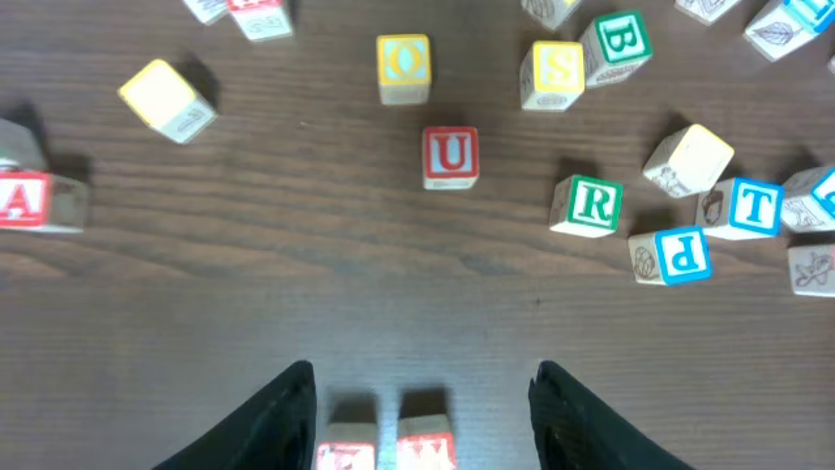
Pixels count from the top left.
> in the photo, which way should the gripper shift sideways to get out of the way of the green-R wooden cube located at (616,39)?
left
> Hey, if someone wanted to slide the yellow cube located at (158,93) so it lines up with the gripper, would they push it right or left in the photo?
right
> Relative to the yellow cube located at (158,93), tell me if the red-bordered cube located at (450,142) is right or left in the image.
right
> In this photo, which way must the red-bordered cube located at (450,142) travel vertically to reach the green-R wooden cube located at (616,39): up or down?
up
